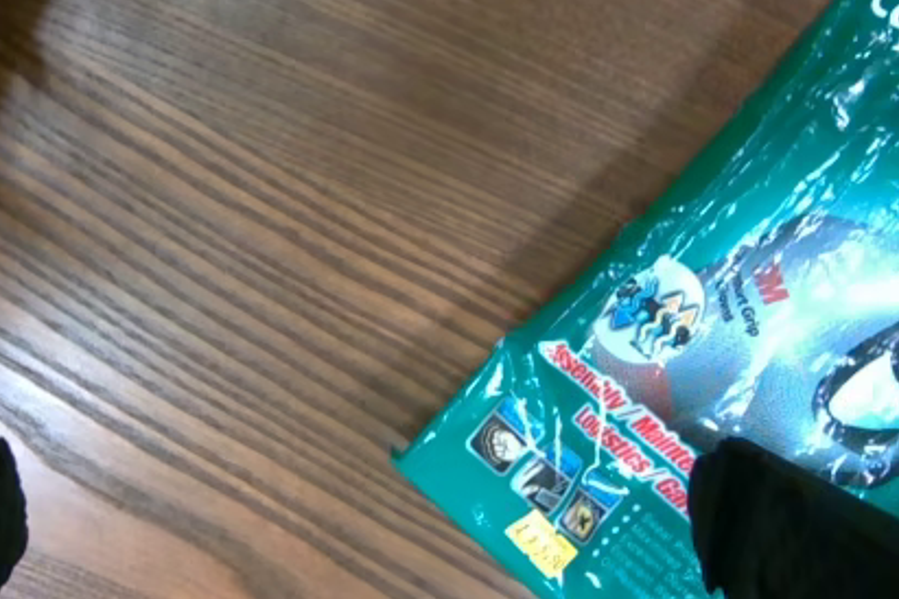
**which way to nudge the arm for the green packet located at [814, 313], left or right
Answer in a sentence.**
For alignment with the green packet, the direction of travel is right.

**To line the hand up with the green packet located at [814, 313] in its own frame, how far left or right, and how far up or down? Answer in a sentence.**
The alignment correction needed for the green packet located at [814, 313] in the end effector's frame is 127 mm right and 38 mm down.

